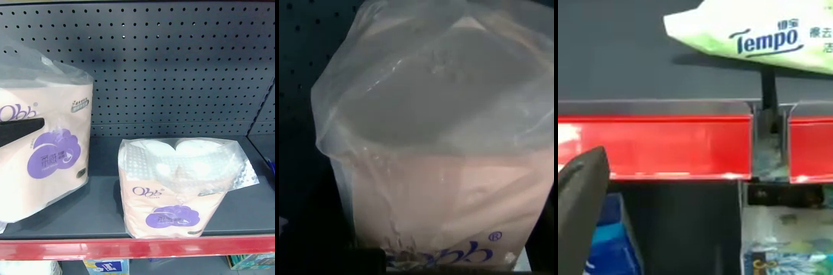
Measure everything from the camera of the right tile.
The range from the camera to the small dark-patterned box at (804,252) is 43.5cm.
The Euclidean distance from pixel (766,165) to pixel (730,115) measures 4.0cm.
In the depth comparison of pixel (684,126) and pixel (724,216), the closer one is pixel (684,126).
